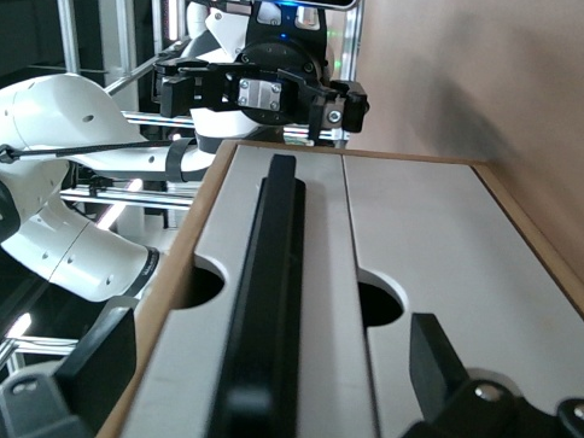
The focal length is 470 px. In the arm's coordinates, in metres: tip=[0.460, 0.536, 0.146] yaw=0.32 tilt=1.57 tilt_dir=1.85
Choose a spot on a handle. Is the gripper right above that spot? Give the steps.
Handle: at (262, 284)
Going straight down, the gripper lands at: (285, 322)
Error right in the picture: about 0.009 m (measured in the arm's xy plane; from this camera angle, the point appears left of the landing spot)
Error up in the picture: about 0.009 m
Picture right, in the arm's axes = (cos(yaw), sin(yaw)) = (cos(0.32), sin(0.32)) = (0.949, 0.315)
Picture up, in the arm's axes = (-sin(yaw), cos(yaw)) = (-0.315, 0.949)
Move = error right * picture right + error up * picture up = 0.009 * (0.949, 0.315) + 0.009 * (-0.315, 0.949) = (0.006, 0.011) m
Goal = tip + move = (0.460, 0.536) + (0.006, 0.011) = (0.466, 0.547) m
Distance to move = sqrt(0.006^2 + 0.011^2) = 0.013 m
Lined up (within 0.02 m)? 0.013 < 0.02, so yes
